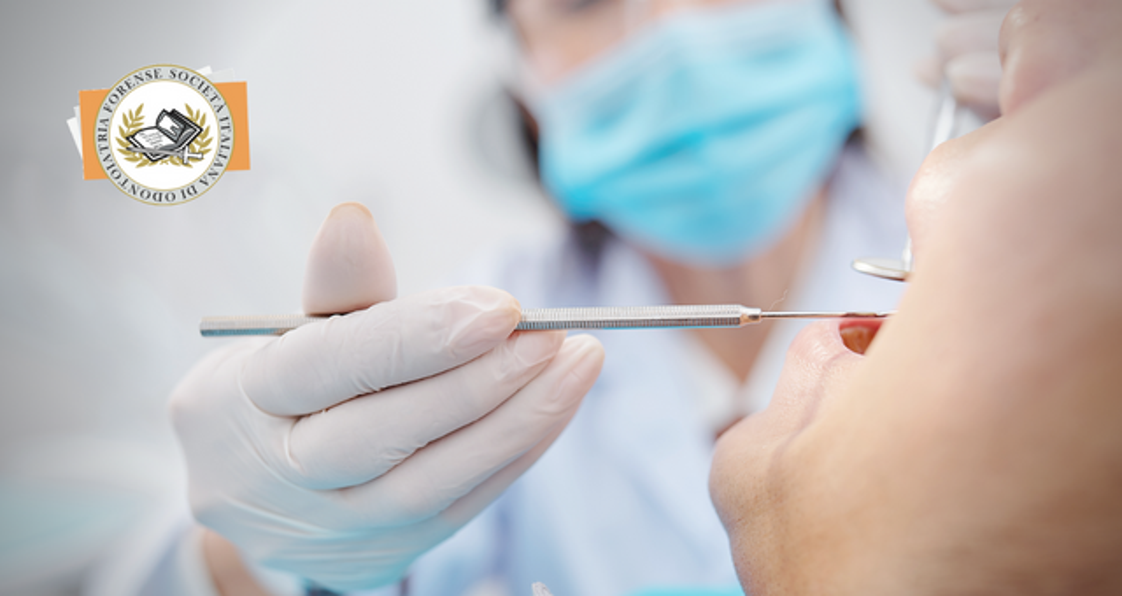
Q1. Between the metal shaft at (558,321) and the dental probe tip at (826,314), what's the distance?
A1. 6 cm

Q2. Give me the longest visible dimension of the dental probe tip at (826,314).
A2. 3 cm

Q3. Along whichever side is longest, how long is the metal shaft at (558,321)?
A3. 15 cm

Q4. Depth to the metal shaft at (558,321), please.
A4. 16 cm

